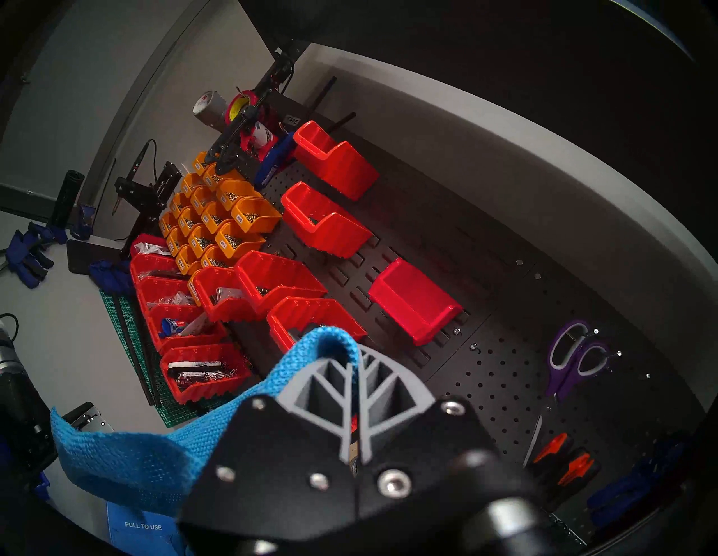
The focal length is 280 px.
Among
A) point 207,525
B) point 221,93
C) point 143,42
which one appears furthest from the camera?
point 143,42

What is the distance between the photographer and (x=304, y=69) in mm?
898

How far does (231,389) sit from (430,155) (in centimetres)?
72.9

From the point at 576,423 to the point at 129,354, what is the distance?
0.909m

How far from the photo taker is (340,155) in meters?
0.443

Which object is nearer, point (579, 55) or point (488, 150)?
point (579, 55)

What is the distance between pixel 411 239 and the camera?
51.2 cm

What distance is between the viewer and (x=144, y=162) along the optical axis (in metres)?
1.520

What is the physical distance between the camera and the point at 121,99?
153.5 centimetres

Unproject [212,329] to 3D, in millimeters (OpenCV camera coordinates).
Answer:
(-354, 134, 658)

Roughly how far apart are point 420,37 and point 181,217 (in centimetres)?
75.9

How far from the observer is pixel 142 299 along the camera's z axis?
1.979 ft

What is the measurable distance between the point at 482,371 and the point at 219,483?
1.493 feet

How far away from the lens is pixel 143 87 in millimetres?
1597

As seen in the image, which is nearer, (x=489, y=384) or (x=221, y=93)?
(x=489, y=384)

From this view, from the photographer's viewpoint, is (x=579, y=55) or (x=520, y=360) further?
(x=520, y=360)

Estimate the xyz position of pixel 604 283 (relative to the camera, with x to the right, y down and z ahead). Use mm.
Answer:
(469, 15, 442)

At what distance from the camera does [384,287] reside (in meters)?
0.376

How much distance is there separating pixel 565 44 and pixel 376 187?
394 mm

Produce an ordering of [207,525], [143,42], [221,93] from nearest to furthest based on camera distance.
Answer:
[207,525], [221,93], [143,42]

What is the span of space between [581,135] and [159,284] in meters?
0.932

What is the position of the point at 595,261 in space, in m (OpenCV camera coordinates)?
(0.458, -0.027, 0.455)

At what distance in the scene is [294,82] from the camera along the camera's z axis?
2.981 feet
